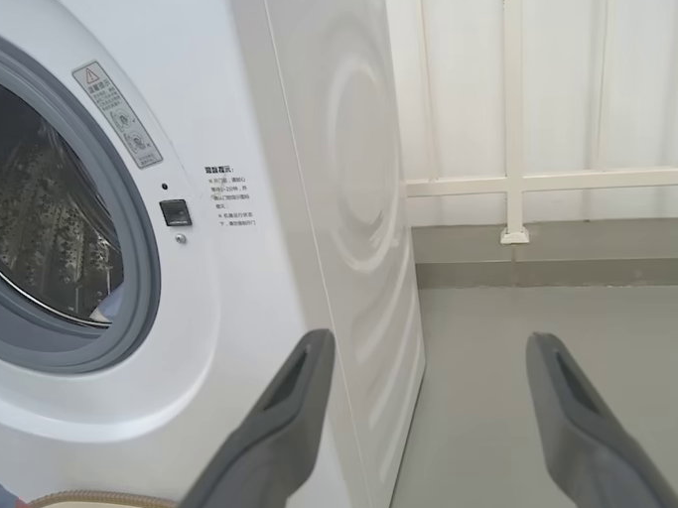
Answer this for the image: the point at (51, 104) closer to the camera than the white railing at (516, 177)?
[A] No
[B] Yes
B
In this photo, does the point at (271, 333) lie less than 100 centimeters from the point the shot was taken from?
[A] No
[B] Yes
B
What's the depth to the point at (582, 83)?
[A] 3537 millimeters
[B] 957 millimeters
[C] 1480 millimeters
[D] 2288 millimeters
B
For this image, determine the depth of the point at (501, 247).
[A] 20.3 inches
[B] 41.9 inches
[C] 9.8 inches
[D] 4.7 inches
B
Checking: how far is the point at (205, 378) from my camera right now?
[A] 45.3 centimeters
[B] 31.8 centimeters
A
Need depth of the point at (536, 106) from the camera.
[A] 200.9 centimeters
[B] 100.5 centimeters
B
